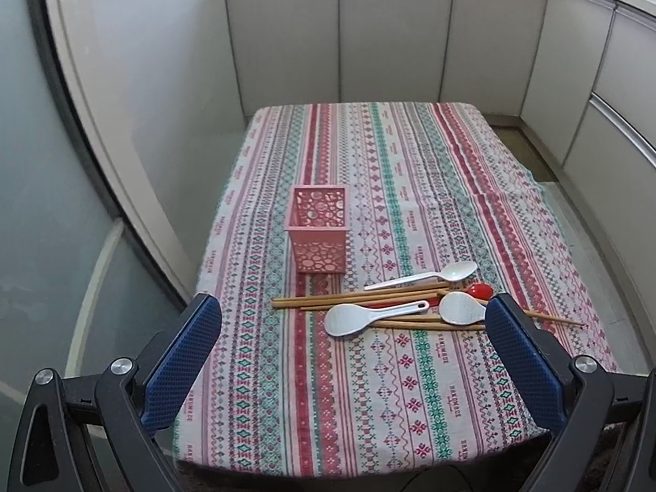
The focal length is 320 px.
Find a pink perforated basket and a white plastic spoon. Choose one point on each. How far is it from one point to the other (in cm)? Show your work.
Pink perforated basket: at (316, 216), depth ≈ 45.7 cm
White plastic spoon: at (457, 309), depth ≈ 39.5 cm
Offset in the image plane ≈ 22.4 cm
Depth offset = 45.7 − 39.5 = 6.2 cm
Distance = √(offset in the image plane² + depth offset²) = √(22.4² + 6.2²) = 23.2 cm
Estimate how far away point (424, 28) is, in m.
1.040
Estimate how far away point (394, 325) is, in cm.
38.9
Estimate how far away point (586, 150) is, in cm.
88.1
